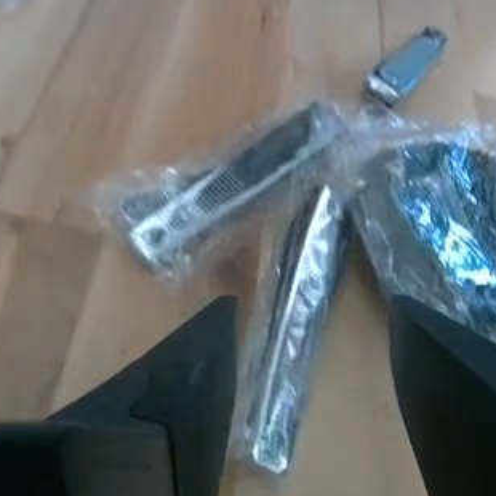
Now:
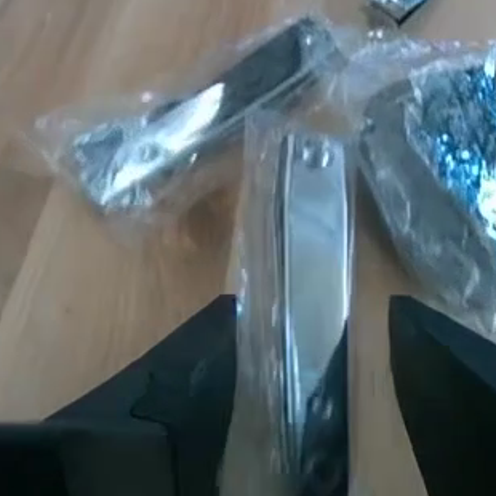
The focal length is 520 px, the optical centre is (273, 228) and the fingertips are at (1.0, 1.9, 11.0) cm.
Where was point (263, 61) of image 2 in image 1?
[281, 139]
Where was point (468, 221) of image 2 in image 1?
[438, 268]
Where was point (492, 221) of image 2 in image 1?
[457, 271]
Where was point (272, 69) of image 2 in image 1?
[290, 145]
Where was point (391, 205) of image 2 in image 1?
[377, 249]
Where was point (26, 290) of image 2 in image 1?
[87, 331]
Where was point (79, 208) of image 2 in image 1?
[128, 262]
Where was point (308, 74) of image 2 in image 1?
[320, 151]
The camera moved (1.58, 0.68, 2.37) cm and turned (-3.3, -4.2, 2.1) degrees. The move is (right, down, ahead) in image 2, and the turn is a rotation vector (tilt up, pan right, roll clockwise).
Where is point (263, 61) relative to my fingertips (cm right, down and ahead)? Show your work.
Match in image 1: (281, 139)
Lens distortion: small
Without the rotation = (281, 139) rotated by (3.3, 4.2, -2.1) degrees = (316, 106)
Parallax in x = 316 − 263 = 53 px
Pixels from centre = 316 − 273 = 43 px
Depth = (focal length × move right − pixels from centre × move ahead) / parallax = (520 × 1.58 − 43 × 2.37) / 53 = (821.6 − 101.91) / 53 = 719.69 / 53 = 13.6 cm
Right of the camera = (x − centre x) × depth / focal length = (263 − 273) × 13.6 / 520 = -0.3 cm
Down from the camera = (y − centre y) × depth / focal length = (61 − 228) × 13.6 / 520 = -4.4 cm
Offset = (right, down, depth) − fingertips = (-0.3, -4.4, 13.6) − (1.0, 1.9, 11.0) = (-1.3, -6.3, 2.6) cm
Between the fingers? no
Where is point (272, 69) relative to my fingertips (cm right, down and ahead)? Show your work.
Match in image 1: (290, 145)
Lens distortion: small
Without the rotation = (290, 145) rotated by (3.3, 4.2, -2.1) degrees = (325, 112)
Parallax in x = 325 − 272 = 53 px
Pixels from centre = 325 − 273 = 52 px
Depth = (focal length × move right − pixels from centre × move ahead) / parallax = (520 × 1.58 − 52 × 2.37) / 53 = (821.6 − 123.24) / 53 = 698.36 / 53 = 13.2 cm
Right of the camera = (x − centre x) × depth / focal length = (272 − 273) × 13.2 / 520 = 0.0 cm
Down from the camera = (y − centre y) × depth / focal length = (69 − 228) × 13.2 / 520 = -4.0 cm
Offset = (right, down, depth) − fingertips = (0.0, -4.0, 13.2) − (1.0, 1.9, 11.0) = (-1.0, -5.9, 2.2) cm
Between the fingers? no
